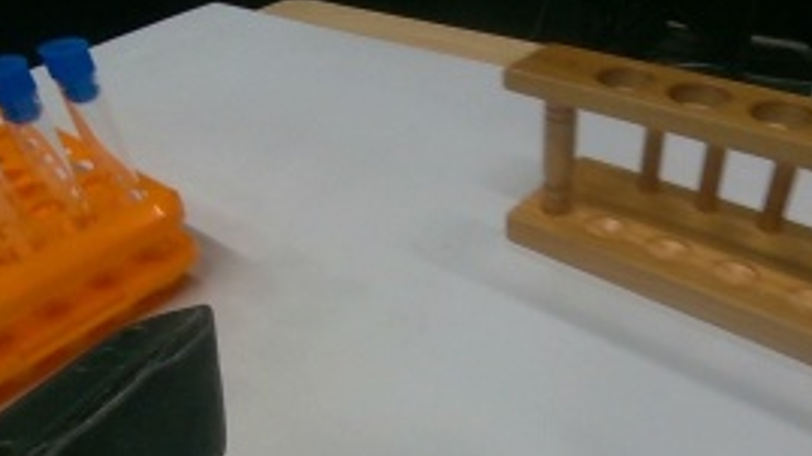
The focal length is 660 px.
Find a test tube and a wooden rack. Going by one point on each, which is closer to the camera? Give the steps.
Test tube: at (67, 52), depth ≈ 23.4 cm
Wooden rack: at (786, 282), depth ≈ 26.2 cm
Compare the depths: 23.4 < 26.2
Closer: test tube
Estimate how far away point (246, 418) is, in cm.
24.6
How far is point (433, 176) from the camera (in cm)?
37.0
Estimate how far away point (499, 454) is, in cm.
22.6
